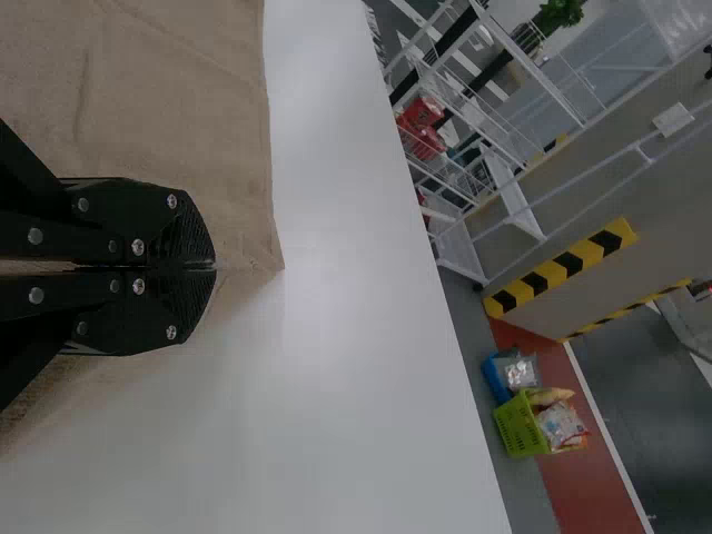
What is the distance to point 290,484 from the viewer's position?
0.260 meters

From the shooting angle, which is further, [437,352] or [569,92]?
[569,92]

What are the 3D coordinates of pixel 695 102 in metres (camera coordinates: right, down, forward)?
(1.416, -0.686, 1.837)

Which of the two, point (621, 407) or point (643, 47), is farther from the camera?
point (621, 407)

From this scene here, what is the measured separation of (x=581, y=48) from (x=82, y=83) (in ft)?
8.636

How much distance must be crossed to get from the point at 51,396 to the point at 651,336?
5429mm

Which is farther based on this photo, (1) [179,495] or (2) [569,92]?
(2) [569,92]

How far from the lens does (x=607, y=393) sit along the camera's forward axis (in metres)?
2.897

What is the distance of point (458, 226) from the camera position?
2.537 metres

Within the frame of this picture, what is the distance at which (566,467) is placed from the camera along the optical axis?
6.711ft

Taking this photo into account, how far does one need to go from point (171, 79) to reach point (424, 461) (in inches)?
15.32

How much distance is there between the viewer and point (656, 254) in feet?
6.798

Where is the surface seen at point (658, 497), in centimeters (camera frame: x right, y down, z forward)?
(172.5, 136.1, 252.3)

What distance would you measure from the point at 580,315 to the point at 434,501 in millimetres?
2479

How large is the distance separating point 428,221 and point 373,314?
1.867 metres

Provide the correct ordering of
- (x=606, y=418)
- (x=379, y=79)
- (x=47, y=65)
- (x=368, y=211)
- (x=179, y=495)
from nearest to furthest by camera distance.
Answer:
(x=179, y=495) → (x=47, y=65) → (x=368, y=211) → (x=379, y=79) → (x=606, y=418)

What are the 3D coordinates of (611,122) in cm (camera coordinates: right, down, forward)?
(122.0, -69.2, 211.8)

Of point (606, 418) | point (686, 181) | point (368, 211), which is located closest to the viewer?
point (368, 211)

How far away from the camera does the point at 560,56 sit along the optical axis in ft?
7.882

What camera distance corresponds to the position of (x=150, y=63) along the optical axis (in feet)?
1.243

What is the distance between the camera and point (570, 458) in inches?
83.21

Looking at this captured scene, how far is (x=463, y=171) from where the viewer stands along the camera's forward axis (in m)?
2.216

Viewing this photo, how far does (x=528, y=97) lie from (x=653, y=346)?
3277 millimetres
